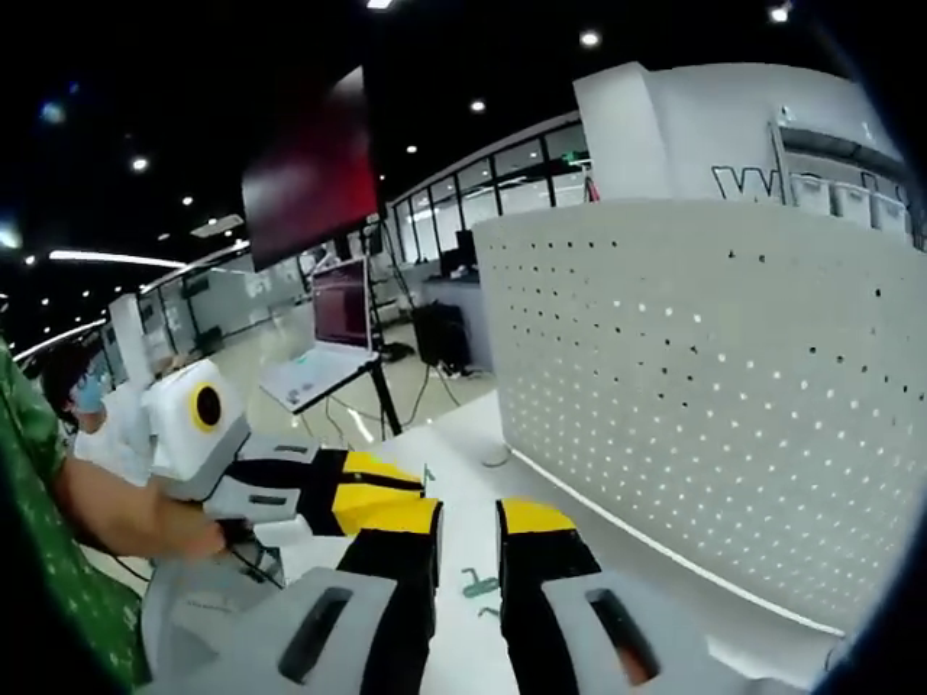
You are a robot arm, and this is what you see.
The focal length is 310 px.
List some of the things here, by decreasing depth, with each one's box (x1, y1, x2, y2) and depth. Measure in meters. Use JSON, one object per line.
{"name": "silver laptop", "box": [261, 259, 377, 413], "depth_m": 0.797}
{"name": "large black monitor", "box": [313, 259, 371, 349], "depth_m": 0.768}
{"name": "large black monitor", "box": [242, 68, 378, 271], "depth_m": 0.524}
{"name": "small green object", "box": [462, 568, 500, 598], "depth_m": 0.269}

